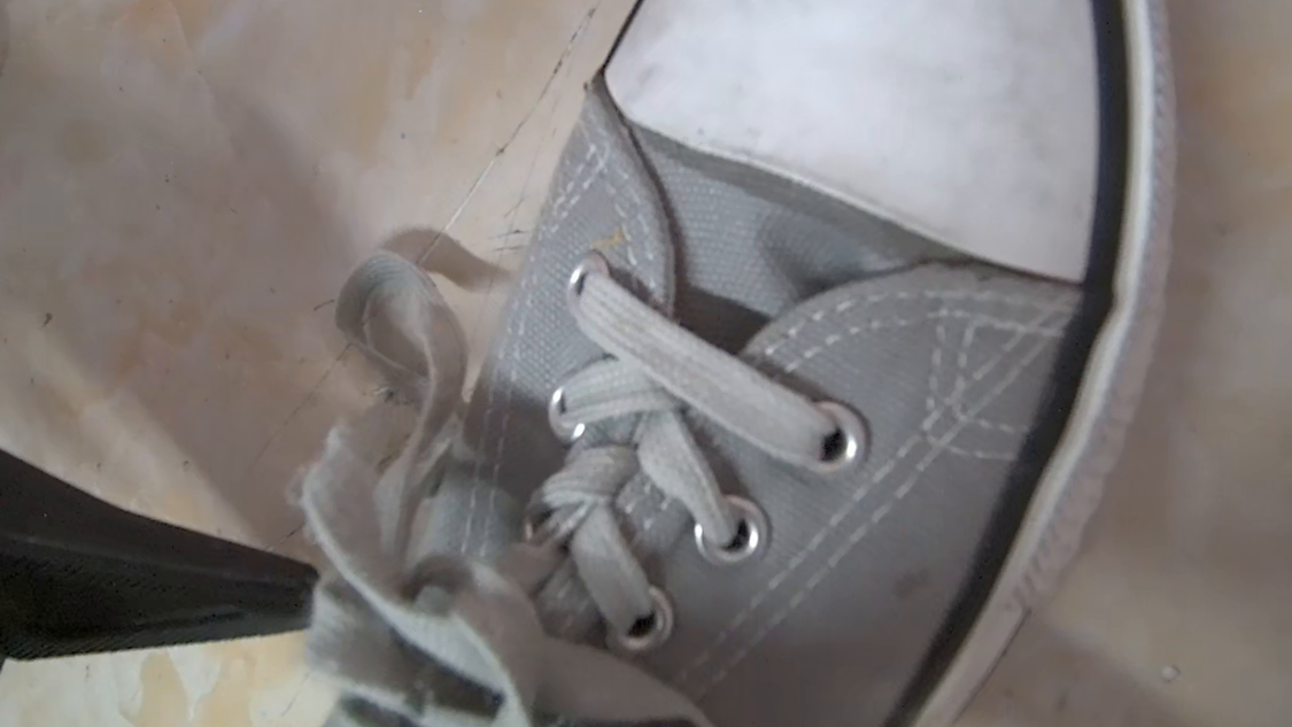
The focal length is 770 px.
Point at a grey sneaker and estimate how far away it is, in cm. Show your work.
Location: (742, 511)
Opposite edges: (512, 296), (964, 701)
Apparent size = √((964 - 512)² + (701 - 296)²) = 607 px
Real size ≈ 8.1 cm
Distance = focal length · real size / apparent size = 770 · 8.1 / 607 = 10.3 cm
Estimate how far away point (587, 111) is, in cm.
11.6
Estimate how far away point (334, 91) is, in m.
0.199
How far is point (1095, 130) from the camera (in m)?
0.087
